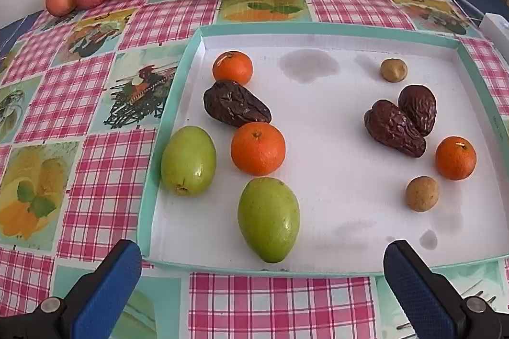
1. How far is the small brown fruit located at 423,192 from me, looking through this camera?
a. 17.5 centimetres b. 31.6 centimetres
a. 17.5 centimetres
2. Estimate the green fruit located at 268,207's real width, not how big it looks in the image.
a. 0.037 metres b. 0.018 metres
a. 0.037 metres
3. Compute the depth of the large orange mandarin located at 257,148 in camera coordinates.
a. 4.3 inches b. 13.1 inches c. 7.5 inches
c. 7.5 inches
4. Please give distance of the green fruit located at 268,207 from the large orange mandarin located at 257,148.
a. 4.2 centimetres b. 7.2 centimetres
a. 4.2 centimetres
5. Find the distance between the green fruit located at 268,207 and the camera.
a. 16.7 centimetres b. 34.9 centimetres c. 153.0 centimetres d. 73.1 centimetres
a. 16.7 centimetres
